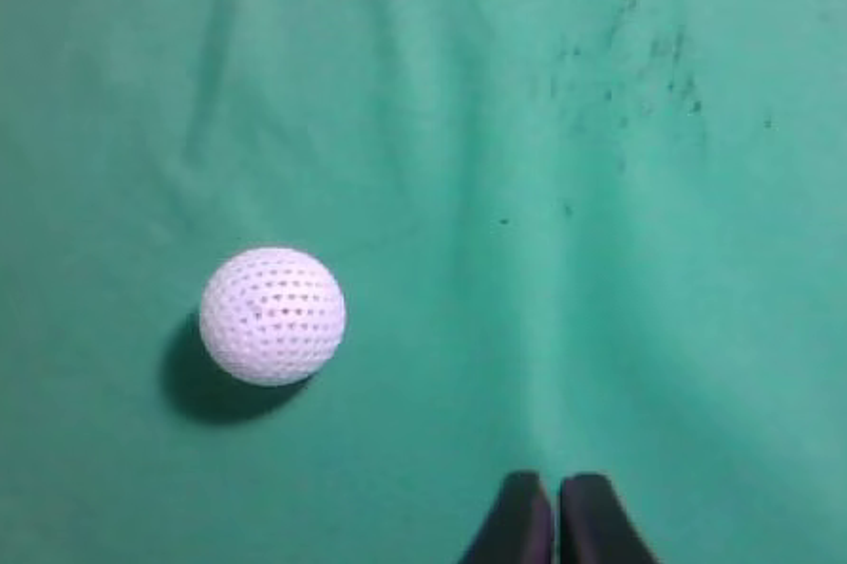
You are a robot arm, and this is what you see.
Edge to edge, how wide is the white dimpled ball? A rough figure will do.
4 centimeters

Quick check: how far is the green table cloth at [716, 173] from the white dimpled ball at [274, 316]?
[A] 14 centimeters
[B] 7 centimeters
[A]

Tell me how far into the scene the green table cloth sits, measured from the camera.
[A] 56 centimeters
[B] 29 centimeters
[B]

